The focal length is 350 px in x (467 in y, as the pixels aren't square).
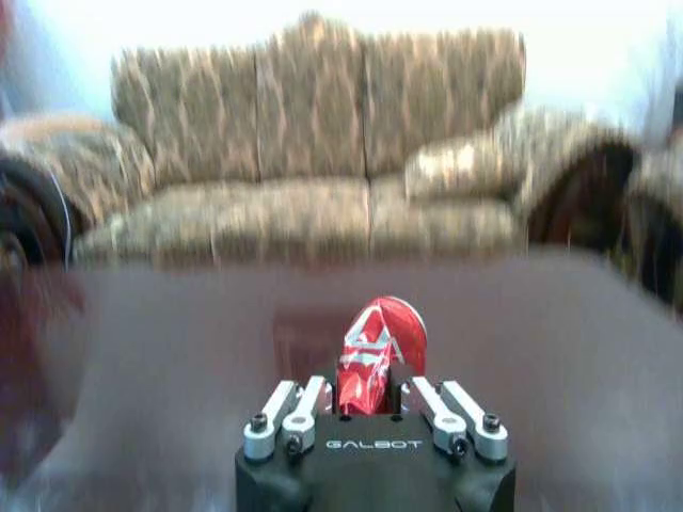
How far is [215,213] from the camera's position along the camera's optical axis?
4.532ft

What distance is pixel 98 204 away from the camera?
1.39 metres

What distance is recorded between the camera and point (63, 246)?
129.6cm

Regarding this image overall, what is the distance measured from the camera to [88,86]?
2.04 metres

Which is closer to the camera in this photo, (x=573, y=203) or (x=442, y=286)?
(x=442, y=286)

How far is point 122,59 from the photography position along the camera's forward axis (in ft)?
5.63

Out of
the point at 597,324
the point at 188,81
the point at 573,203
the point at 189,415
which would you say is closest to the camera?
the point at 189,415

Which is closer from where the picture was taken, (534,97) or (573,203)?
(573,203)

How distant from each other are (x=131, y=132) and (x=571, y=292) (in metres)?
1.94

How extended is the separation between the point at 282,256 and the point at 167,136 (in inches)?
39.26

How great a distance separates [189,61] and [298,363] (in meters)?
1.61

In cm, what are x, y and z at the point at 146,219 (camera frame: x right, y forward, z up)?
(-75.8, 131.9, 11.7)

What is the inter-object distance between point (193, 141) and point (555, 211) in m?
1.62

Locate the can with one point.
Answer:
[379, 346]

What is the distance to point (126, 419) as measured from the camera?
1.518ft

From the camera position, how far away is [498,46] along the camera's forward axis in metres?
1.60

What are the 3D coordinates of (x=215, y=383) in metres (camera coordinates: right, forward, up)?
(-0.193, 0.514, -0.138)

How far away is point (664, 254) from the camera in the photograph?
101.1 cm
